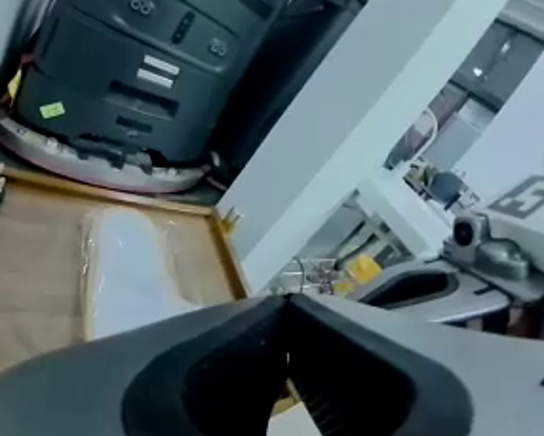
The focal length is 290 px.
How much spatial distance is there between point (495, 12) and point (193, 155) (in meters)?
1.046

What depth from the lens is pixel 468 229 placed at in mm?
182

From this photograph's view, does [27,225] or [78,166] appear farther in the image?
[78,166]

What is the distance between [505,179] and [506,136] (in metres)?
0.850

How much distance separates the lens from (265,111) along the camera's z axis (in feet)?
3.430

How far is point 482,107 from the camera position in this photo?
4.799m

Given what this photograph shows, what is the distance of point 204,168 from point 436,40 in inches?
35.01

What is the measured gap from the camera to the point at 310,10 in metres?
0.901

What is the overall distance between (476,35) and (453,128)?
229.07 inches

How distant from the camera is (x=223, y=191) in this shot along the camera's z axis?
116.0 centimetres

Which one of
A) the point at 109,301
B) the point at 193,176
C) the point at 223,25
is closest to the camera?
the point at 109,301

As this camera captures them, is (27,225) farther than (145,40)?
No

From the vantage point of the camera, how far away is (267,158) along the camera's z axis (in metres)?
0.846

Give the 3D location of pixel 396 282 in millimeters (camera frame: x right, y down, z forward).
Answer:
(89, 49, 199)

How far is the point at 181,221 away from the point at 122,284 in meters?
0.155

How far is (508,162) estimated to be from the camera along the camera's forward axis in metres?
4.207

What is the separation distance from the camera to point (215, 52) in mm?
690

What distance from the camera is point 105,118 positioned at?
2.221 feet

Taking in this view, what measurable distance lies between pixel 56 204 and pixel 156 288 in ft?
0.504

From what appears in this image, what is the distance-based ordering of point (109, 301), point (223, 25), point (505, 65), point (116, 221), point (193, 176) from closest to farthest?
point (109, 301), point (116, 221), point (223, 25), point (193, 176), point (505, 65)

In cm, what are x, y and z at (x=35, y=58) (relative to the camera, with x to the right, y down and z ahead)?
(-60.4, -36.9, 52.9)

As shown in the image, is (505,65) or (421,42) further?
(505,65)

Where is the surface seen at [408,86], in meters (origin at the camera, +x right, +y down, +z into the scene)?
(0.334, -0.312, 0.605)
